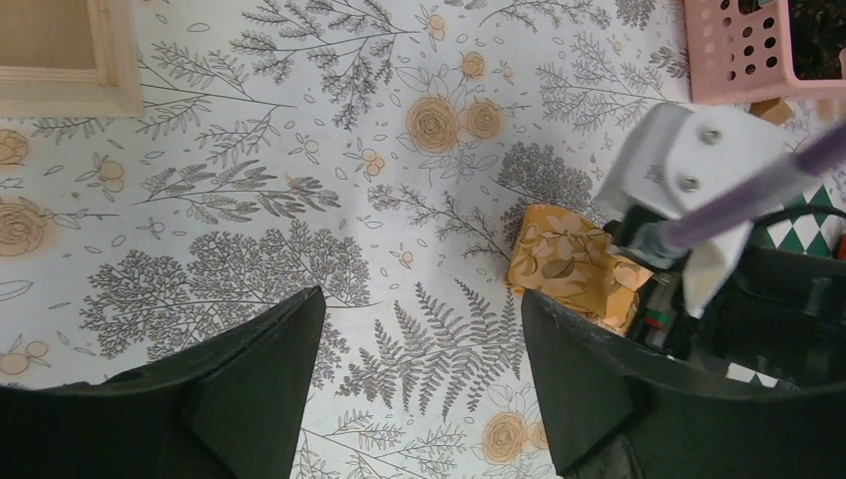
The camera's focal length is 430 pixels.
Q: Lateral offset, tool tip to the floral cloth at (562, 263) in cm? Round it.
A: right 9 cm
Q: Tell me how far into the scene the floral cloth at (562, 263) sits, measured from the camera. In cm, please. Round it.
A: approx. 28 cm
